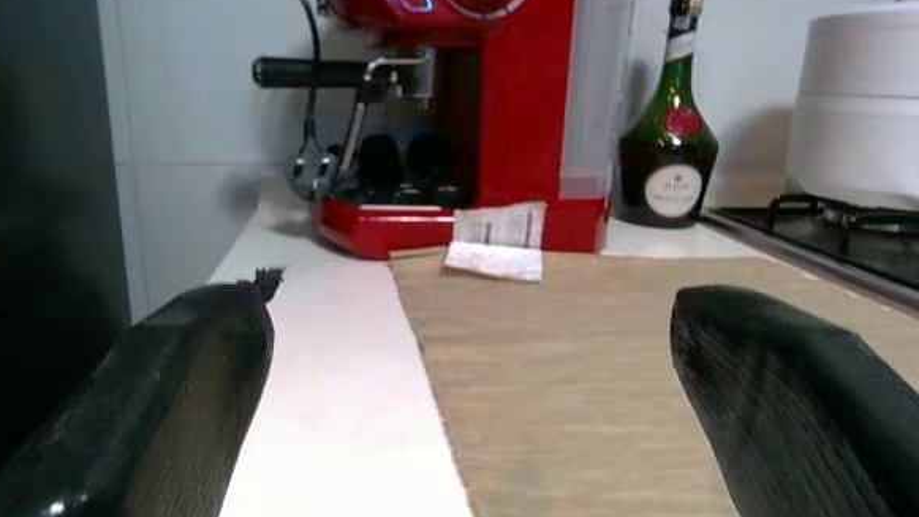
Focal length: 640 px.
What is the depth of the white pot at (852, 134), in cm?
55.3
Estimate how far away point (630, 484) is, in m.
0.237
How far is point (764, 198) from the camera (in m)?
0.787
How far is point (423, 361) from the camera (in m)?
0.334
